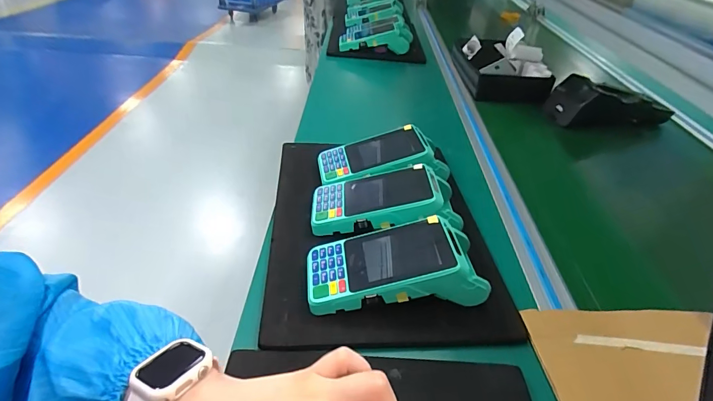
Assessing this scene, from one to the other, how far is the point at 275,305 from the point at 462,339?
0.182 meters

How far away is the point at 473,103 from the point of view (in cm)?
84.2

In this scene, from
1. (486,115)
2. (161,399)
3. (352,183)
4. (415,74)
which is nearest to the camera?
(161,399)

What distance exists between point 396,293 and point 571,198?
25.58 inches

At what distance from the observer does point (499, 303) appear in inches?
15.26

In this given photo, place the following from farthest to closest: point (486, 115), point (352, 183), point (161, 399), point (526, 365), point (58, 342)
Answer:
point (486, 115)
point (352, 183)
point (526, 365)
point (58, 342)
point (161, 399)

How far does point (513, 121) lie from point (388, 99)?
0.353 m

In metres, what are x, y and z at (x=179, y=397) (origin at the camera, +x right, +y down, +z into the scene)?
(-0.107, 0.119, 0.236)

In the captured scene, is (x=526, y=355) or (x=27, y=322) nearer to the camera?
(x=27, y=322)

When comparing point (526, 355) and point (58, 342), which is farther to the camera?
point (526, 355)

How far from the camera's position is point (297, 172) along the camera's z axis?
55.9 cm

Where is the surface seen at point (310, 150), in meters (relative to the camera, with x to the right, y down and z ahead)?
(-0.070, -0.077, 0.600)

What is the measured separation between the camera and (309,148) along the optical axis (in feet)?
1.990

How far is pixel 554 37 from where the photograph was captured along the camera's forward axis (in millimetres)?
1552

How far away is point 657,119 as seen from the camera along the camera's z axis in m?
0.766

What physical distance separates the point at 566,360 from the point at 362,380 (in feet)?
0.768

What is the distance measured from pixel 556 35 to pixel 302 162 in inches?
56.31

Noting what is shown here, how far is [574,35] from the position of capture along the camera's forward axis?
1496 mm

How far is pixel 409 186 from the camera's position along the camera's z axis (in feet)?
1.581

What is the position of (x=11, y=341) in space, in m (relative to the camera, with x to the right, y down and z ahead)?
(-0.224, 0.091, 0.253)

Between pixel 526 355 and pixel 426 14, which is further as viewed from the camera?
pixel 426 14

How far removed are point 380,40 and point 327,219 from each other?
70.3 centimetres

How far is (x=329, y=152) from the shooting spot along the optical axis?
1.821ft
